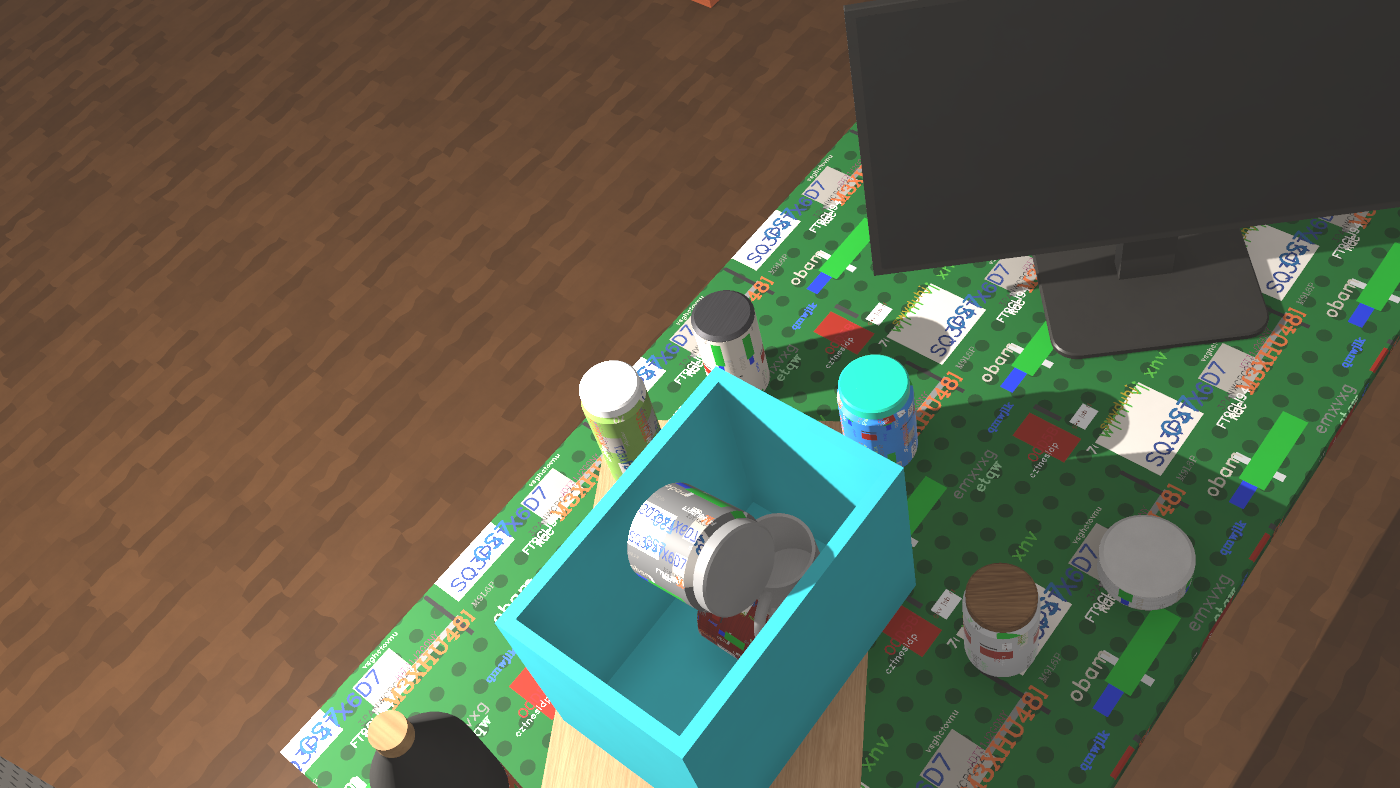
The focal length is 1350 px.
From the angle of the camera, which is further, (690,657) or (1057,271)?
(1057,271)

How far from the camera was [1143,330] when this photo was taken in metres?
1.407

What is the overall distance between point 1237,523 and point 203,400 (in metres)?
2.201

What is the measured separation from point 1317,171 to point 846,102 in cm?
176.8

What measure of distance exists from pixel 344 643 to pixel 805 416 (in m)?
1.542

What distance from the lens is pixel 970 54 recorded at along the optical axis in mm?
1173

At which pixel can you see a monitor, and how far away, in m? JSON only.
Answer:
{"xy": [1121, 147], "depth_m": 1.271}

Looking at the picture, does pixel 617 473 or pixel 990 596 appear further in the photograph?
pixel 617 473

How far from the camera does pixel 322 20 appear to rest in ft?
11.475

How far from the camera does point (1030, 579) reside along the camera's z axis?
116.7 cm

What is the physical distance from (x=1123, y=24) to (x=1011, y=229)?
263 millimetres

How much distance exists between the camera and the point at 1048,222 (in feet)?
4.446

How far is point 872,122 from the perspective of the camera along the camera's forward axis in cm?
123.7

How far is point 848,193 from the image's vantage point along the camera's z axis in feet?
5.244

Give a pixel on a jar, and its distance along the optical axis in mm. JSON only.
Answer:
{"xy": [1001, 619], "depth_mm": 1151}

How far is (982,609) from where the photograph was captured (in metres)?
1.159

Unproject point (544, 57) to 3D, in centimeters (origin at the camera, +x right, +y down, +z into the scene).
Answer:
(-37.5, -81.1, 326.2)

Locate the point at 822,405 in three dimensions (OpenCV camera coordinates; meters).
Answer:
(0.130, 0.012, 1.437)

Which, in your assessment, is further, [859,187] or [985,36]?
[859,187]
